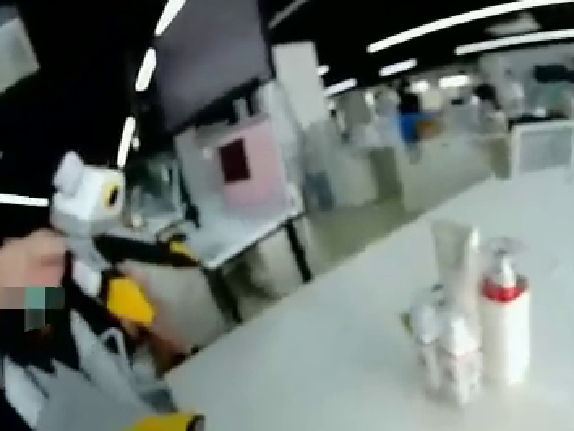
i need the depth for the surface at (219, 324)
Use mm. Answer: 1761 millimeters.
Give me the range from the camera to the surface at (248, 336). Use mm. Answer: 603 millimeters.
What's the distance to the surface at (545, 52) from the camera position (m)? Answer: 3.446 meters.
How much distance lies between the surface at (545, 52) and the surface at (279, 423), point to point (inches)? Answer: 209.9 inches.
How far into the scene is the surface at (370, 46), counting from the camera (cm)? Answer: 480.6 centimeters.
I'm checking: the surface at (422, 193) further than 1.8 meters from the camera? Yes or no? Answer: Yes.
